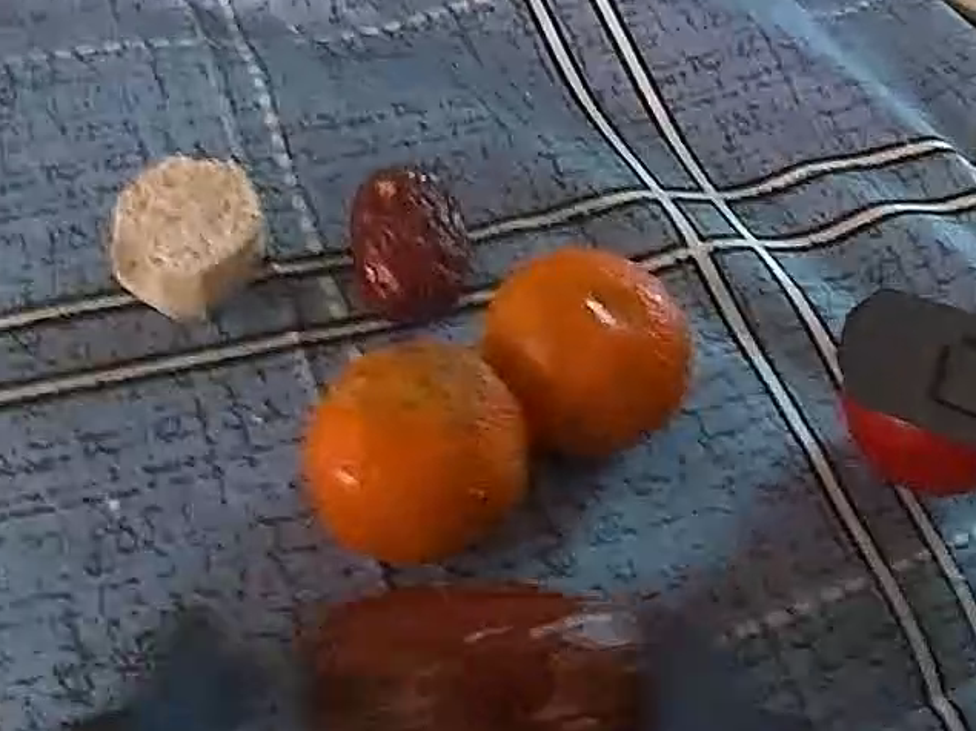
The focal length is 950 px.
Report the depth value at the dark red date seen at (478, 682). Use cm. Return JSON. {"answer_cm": 10.9}
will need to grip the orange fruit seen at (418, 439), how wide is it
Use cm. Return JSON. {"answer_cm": 3.0}
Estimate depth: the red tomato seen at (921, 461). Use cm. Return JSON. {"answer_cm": 14.2}
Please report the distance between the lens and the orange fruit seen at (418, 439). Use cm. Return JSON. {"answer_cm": 12.3}
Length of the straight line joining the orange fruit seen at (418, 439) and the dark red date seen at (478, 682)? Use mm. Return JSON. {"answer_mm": 33}
